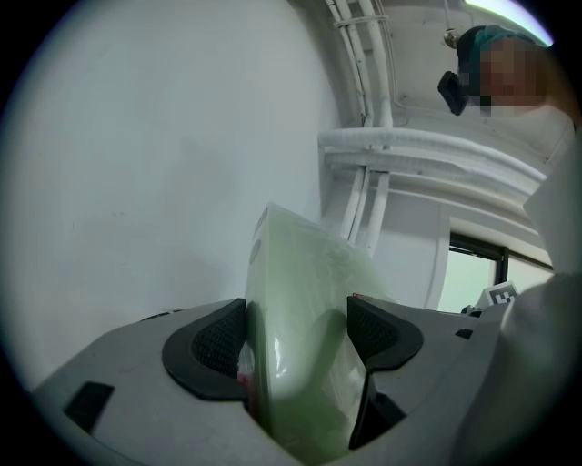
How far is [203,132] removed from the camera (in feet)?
1.148

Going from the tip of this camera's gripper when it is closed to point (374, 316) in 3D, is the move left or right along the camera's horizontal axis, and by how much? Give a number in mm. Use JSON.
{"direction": "right", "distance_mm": 35}

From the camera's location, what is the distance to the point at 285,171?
730 millimetres

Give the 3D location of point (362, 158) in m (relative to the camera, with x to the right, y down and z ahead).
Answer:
(0.532, -0.560, 0.912)

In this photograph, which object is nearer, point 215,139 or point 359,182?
point 215,139

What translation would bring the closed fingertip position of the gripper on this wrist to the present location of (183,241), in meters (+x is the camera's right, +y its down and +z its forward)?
(-0.381, -0.021, 0.286)

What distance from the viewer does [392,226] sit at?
0.967 metres

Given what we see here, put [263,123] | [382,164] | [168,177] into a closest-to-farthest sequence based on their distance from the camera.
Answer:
[168,177] → [263,123] → [382,164]

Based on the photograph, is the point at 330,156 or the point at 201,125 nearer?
the point at 201,125

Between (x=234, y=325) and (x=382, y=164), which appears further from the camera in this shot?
(x=382, y=164)

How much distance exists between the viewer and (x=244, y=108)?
0.428m

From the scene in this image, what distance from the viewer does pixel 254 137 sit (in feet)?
1.692

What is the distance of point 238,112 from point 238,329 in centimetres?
65.7

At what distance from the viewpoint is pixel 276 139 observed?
0.618 metres

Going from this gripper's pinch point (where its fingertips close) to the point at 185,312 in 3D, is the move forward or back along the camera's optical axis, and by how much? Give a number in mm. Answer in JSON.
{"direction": "back", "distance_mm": 56}

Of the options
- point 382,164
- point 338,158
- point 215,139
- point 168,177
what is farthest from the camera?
point 338,158

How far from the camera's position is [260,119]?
506 mm

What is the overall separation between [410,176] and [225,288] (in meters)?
1.518

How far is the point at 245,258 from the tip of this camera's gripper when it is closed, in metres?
0.590

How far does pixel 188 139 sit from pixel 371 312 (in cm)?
56.2

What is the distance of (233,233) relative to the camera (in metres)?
0.562

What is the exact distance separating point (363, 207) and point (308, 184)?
1.412 feet

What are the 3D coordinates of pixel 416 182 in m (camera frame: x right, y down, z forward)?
(1.058, -0.426, 0.907)

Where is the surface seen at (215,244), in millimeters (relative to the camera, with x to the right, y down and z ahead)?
(-307, 49, 500)

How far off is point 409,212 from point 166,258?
1502 mm

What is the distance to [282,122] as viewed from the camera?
24.00 inches

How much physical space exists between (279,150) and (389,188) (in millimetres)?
1016
